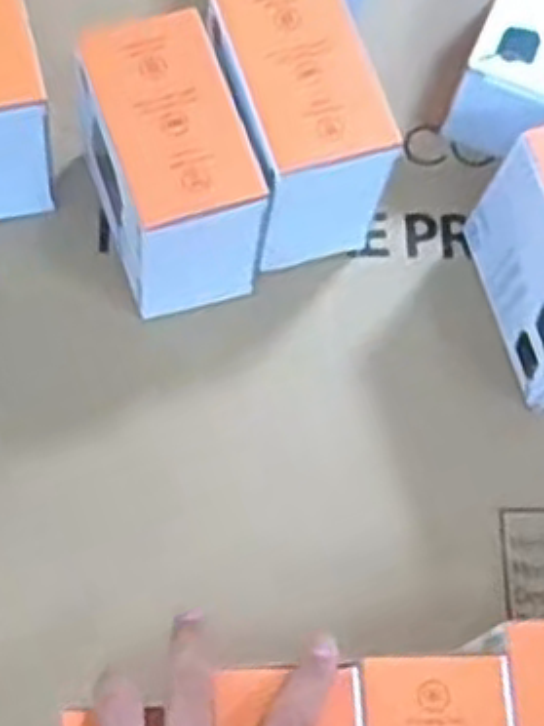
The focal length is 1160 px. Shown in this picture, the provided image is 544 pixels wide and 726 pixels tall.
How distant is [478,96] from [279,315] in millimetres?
159

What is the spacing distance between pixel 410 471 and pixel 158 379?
0.145 metres

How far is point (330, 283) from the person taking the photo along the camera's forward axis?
25.59 inches

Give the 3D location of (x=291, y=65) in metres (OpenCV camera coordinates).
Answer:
(0.008, -0.143, 0.584)

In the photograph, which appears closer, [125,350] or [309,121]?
[309,121]

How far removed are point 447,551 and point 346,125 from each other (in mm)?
221

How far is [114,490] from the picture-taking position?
0.617 m

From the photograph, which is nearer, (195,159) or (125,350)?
(195,159)

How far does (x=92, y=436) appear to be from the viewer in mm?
625

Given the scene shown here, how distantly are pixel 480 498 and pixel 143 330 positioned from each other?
0.204 m

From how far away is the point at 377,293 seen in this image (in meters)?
0.656

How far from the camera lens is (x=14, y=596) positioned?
1.917ft

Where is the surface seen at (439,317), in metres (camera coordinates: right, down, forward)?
(0.093, -0.025, 0.667)

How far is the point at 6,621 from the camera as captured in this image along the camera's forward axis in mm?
578

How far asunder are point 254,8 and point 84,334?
0.189m

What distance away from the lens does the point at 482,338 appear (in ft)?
2.188

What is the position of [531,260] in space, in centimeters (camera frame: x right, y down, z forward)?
(12.8, -5.0, 60.1)

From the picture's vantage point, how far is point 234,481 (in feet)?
2.049

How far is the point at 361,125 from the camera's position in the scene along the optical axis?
57.7 cm

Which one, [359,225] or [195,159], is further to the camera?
[359,225]

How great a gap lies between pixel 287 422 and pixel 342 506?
2.15 inches
